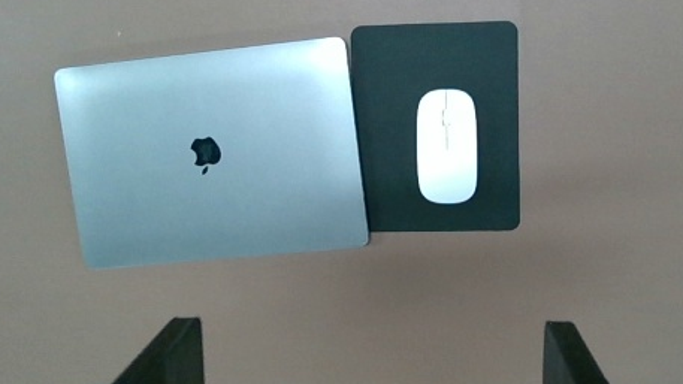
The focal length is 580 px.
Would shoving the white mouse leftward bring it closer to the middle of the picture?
Yes.

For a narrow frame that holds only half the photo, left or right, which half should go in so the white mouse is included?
Right.

